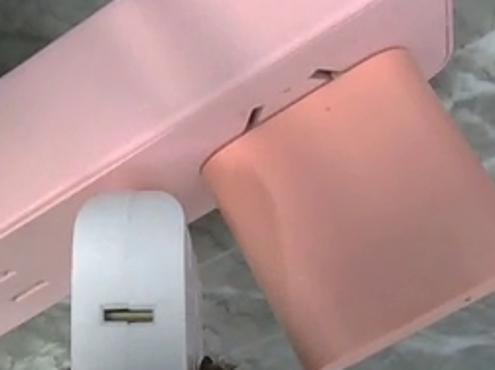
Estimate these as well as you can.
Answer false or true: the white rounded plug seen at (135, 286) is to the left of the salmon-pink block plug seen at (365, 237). True
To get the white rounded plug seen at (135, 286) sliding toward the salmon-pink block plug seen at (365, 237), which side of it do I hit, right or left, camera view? Left
